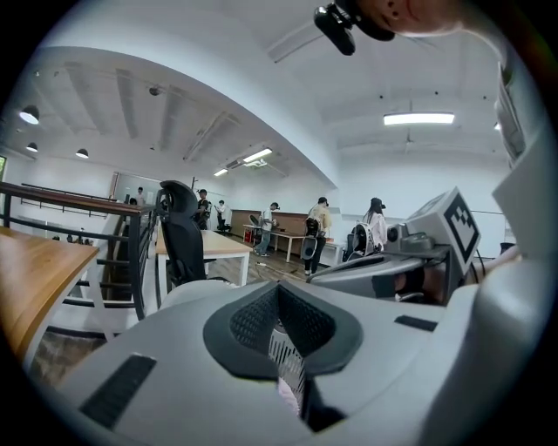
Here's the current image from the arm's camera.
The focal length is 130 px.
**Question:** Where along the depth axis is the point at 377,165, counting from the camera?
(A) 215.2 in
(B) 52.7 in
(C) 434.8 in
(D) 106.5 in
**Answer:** D

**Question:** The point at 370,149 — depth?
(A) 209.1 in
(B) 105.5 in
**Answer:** B

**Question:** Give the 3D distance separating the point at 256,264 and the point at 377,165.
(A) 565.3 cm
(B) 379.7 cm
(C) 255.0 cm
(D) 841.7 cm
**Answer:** B

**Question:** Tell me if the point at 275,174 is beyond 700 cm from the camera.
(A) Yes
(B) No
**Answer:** B

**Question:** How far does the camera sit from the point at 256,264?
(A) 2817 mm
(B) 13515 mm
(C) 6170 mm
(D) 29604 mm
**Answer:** A

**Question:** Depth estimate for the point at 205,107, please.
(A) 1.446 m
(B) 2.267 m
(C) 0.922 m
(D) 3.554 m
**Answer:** B

